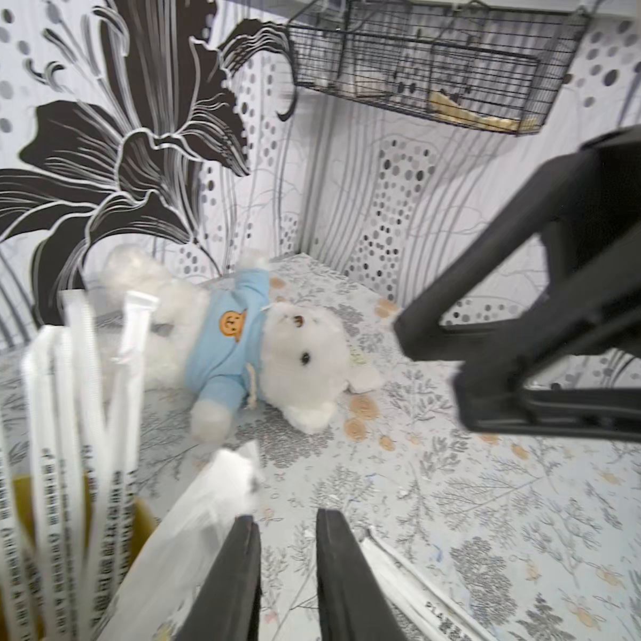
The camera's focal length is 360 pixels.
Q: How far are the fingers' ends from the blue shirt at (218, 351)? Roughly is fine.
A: The blue shirt at (218, 351) is 31 cm away.
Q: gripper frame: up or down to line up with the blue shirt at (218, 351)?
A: Move down.
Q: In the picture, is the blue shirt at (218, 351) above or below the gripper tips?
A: In the picture, the blue shirt at (218, 351) is above the gripper tips.
